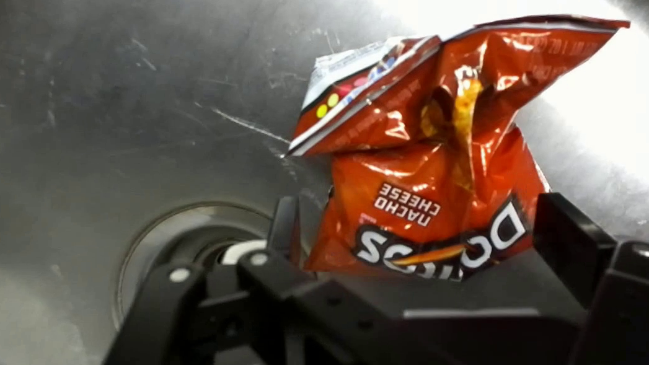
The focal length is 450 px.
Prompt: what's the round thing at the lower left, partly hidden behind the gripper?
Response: a sink drain

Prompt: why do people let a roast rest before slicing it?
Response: resting helps the meat hold on to its juices when it's cut.

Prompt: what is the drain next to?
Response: the drain is next to a crumpled doritos bag.

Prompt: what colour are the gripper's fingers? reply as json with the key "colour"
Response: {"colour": "black"}

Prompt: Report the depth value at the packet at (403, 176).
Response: About 18.5 centimetres

